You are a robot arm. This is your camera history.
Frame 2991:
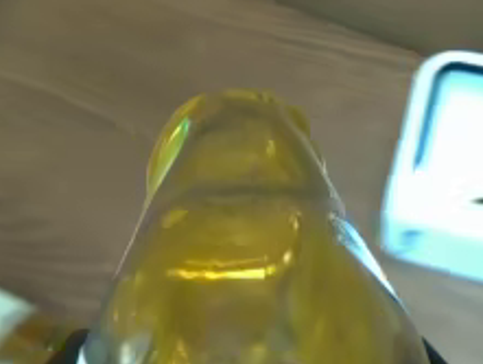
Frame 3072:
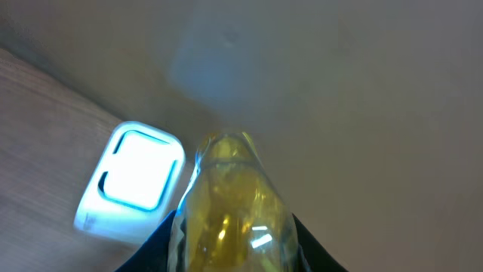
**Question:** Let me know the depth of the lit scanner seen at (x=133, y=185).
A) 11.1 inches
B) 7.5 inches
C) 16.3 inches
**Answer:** A

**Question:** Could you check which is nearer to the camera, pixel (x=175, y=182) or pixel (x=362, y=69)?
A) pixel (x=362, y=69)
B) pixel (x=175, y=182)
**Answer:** A

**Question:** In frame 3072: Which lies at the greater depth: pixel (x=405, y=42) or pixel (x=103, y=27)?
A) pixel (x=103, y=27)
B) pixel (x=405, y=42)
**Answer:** A

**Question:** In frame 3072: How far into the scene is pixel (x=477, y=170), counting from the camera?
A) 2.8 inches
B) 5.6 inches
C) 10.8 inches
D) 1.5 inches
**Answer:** C

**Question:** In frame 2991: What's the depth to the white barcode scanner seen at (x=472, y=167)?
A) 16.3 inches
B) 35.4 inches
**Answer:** A

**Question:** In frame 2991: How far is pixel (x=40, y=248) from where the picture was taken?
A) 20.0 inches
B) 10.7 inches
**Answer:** A

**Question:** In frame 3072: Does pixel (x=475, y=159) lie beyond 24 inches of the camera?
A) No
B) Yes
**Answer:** A

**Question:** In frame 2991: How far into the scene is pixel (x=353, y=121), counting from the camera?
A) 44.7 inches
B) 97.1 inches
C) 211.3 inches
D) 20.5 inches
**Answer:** D

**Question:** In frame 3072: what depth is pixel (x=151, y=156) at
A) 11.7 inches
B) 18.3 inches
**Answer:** A

